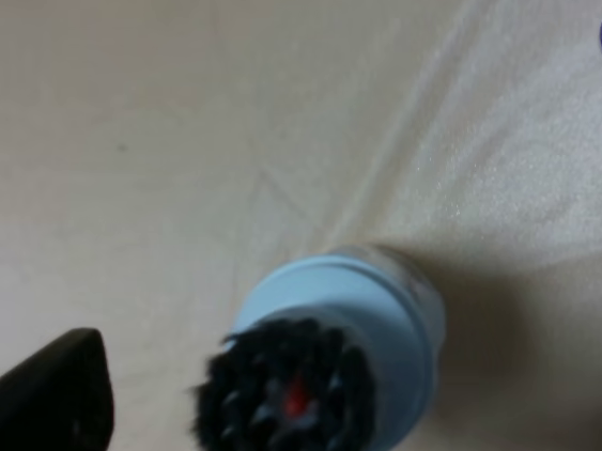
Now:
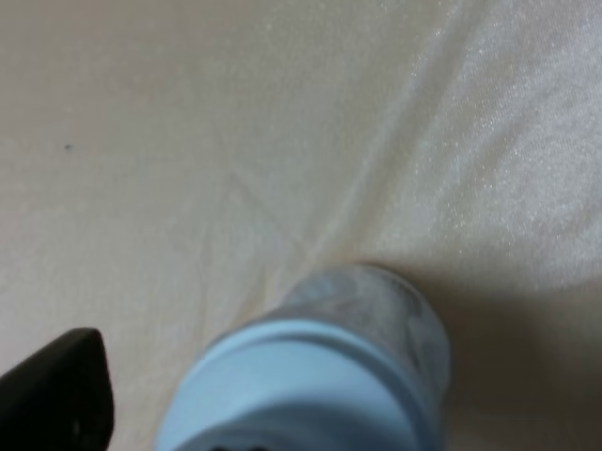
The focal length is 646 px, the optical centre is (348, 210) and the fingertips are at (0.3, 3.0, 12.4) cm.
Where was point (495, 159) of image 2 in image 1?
[485, 159]
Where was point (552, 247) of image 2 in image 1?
[533, 233]
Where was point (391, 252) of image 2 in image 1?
[397, 237]
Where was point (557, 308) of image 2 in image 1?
[537, 285]
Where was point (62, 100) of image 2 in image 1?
[114, 106]
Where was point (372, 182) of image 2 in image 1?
[381, 178]
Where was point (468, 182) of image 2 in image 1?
[463, 178]
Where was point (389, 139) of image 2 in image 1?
[395, 142]
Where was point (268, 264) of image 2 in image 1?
[292, 247]
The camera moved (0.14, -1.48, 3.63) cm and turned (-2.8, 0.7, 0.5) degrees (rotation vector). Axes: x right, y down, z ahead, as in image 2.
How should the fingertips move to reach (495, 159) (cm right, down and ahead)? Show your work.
Match in image 1: (485, 159)
Lens distortion: small
Corrected for the turn = (485, 159) rotated by (2.8, -0.7, -0.5) degrees = (477, 126)
Disparity in y = 126 - 159 = -33 px
Pixels from centre = 126 - 210 = -84 px
Depth = (focal length * move down - pixels from centre * move ahead) / disparity = (646 * (-1.48) - (-84) * 3.63) / (-33) = (-956.08 - (-304.92)) / (-33) = -651.16 / (-33) = 19.7 cm
Right of the camera = (x - centre x) * depth / focal length = (495 - 348) * 19.7 / 646 = 4.5 cm
Down from the camera = (y - centre y) * depth / focal length = (159 - 210) * 19.7 / 646 = -1.6 cm
Offset = (right, down, depth) - fingertips = (4.5, -1.6, 19.7) - (0.3, 3.0, 12.4) = (4.2, -4.6, 7.3) cm
Between the fingers? no
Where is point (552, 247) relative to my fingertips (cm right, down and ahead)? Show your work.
Match in image 1: (533, 233)
Lens distortion: small
Corrected for the turn = (533, 233) rotated by (2.8, -0.7, -0.5) degrees = (524, 200)
Disparity in y = 200 - 247 = -47 px
Pixels from centre = 200 - 210 = -10 px
Depth = (focal length * move down - pixels from centre * move ahead) / disparity = (646 * (-1.48) - (-10) * 3.63) / (-47) = (-956.08 - (-36.3)) / (-47) = -919.78 / (-47) = 19.6 cm
Right of the camera = (x - centre x) * depth / focal length = (552 - 348) * 19.6 / 646 = 6.2 cm
Down from the camera = (y - centre y) * depth / focal length = (247 - 210) * 19.6 / 646 = 1.1 cm
Offset = (right, down, depth) - fingertips = (6.2, 1.1, 19.6) - (0.3, 3.0, 12.4) = (5.9, -1.9, 7.2) cm
Between the fingers? no
